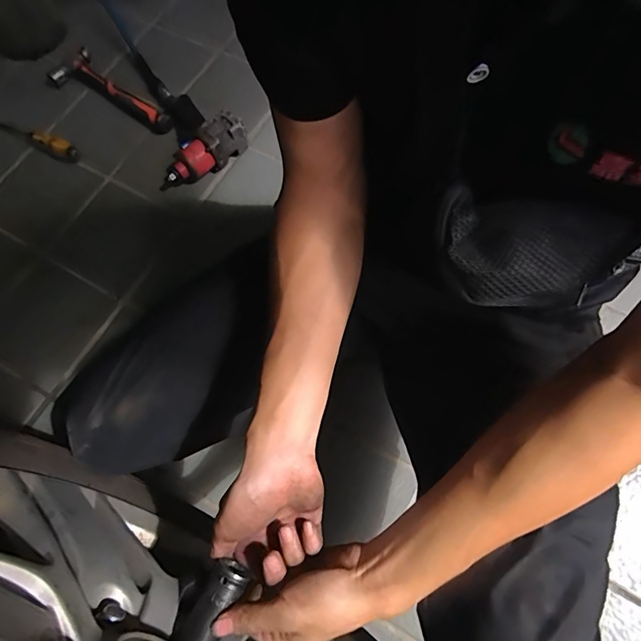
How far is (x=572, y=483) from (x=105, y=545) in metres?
0.365

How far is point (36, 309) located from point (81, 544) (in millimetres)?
617

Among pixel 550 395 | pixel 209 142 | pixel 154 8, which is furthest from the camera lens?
pixel 154 8

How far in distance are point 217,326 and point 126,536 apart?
0.209m

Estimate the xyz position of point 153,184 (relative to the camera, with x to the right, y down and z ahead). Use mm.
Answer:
(-343, -280, 858)

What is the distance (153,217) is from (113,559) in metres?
0.662

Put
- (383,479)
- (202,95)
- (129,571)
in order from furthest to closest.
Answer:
1. (202,95)
2. (383,479)
3. (129,571)

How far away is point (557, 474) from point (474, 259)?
0.152 metres

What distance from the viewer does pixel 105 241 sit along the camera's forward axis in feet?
2.685

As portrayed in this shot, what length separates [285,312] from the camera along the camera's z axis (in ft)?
1.122

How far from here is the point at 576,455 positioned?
0.887ft

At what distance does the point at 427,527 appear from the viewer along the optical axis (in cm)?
30.3

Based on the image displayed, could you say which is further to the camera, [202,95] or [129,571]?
[202,95]

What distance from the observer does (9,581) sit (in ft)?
0.818

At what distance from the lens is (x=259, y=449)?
32.2cm

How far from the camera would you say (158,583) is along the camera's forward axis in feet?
1.143

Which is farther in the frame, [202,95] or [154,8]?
[154,8]

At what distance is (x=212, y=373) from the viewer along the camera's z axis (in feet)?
1.421

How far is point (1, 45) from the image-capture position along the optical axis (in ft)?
3.052

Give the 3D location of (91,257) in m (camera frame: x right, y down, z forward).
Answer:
(-0.445, -0.122, 0.813)

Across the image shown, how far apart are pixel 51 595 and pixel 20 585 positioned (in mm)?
21

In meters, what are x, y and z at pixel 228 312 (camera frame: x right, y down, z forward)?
(-0.096, -0.009, 0.437)

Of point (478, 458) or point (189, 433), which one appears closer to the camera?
point (478, 458)
